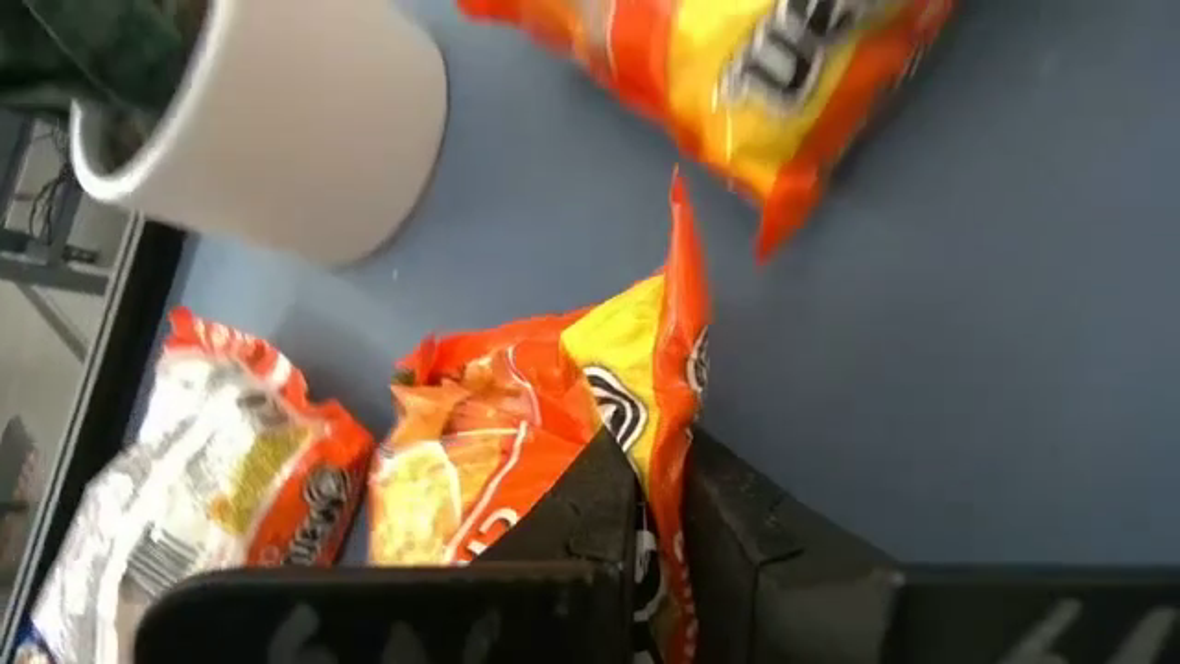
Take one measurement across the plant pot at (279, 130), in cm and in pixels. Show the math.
Real size ≈ 11.5 cm
Opposite edges: (70, 132), (441, 132)
Size in pixels = 441 - 70 = 371 px
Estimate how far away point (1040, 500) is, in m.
0.097
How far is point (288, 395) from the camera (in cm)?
19.0
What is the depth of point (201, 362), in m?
0.201
